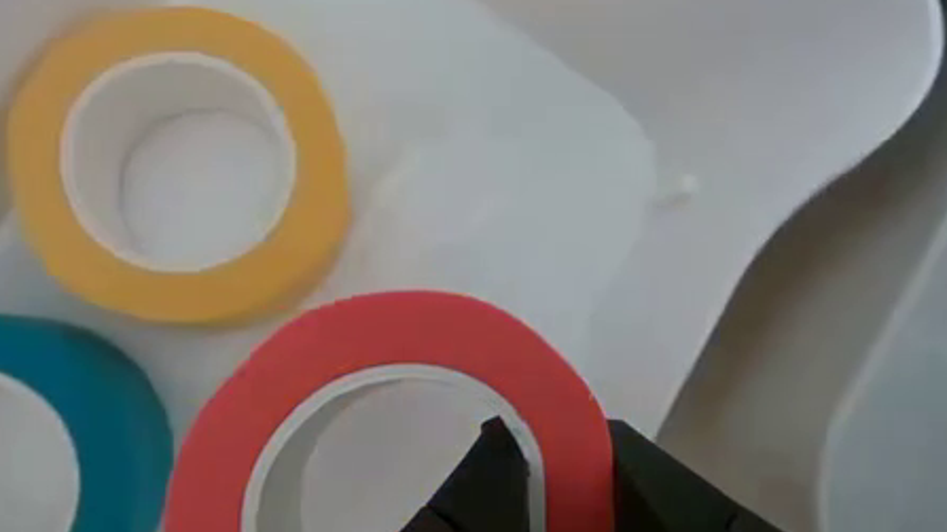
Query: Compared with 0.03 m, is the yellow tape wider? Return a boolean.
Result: true
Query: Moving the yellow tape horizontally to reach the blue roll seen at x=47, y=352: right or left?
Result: left
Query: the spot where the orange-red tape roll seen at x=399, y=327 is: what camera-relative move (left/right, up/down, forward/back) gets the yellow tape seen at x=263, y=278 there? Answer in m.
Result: right by 0.030 m, down by 0.009 m, back by 0.037 m
